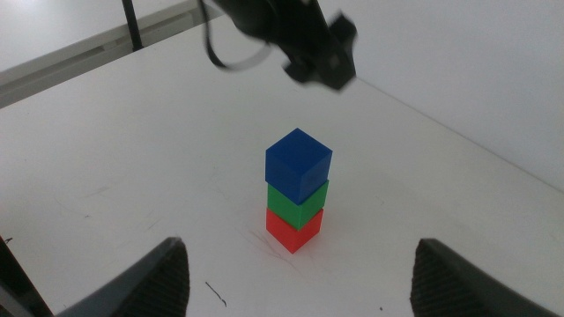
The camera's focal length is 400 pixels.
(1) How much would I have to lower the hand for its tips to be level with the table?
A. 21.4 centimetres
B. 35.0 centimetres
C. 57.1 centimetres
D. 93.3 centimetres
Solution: B
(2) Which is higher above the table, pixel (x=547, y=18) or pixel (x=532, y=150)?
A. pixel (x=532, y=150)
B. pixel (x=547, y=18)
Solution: B
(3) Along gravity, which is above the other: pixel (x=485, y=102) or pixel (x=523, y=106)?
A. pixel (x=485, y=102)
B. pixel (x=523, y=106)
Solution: B
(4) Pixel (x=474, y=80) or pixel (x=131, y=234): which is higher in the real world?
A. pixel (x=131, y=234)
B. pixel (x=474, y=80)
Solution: B
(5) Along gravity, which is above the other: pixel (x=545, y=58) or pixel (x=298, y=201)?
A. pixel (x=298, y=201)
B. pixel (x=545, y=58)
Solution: B
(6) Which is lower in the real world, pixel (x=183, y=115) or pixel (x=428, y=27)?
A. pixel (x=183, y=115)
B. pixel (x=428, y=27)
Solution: A
